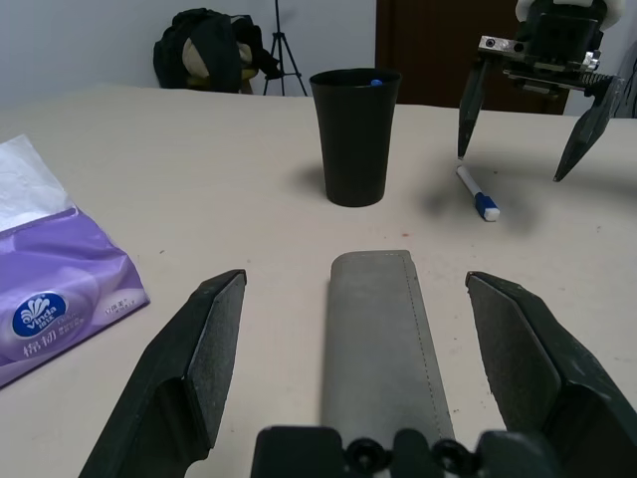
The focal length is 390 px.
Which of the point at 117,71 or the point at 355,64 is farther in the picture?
the point at 355,64

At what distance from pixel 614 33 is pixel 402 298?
1.964 meters

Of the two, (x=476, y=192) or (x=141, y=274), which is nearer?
(x=141, y=274)

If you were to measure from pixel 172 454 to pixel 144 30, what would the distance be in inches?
74.52

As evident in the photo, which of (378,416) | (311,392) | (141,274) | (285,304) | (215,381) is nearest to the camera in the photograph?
(215,381)

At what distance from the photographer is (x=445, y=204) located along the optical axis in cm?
37.9

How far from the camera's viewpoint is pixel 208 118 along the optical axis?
68.4 cm

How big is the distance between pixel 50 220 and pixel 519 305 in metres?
0.275

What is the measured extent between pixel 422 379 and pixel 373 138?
0.225 metres

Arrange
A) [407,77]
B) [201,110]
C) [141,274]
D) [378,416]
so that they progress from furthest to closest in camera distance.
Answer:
[407,77], [201,110], [141,274], [378,416]

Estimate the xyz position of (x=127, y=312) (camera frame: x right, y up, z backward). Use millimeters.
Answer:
(-134, -49, -269)

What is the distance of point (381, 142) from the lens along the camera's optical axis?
35.4 cm

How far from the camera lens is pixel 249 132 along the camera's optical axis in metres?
0.602

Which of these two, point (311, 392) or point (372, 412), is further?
point (311, 392)

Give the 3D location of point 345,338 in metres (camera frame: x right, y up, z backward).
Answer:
(0.014, -0.052, -0.210)

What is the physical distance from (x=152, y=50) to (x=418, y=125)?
4.952 feet

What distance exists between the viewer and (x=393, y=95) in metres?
0.331

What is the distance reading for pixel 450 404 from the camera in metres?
0.203

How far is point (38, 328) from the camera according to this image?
22.4 cm

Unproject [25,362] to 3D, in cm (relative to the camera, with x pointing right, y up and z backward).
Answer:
(-17.5, -7.2, -22.7)

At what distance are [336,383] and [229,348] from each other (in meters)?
0.100

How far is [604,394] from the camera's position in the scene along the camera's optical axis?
6.9 cm

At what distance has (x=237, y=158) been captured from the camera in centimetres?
51.3
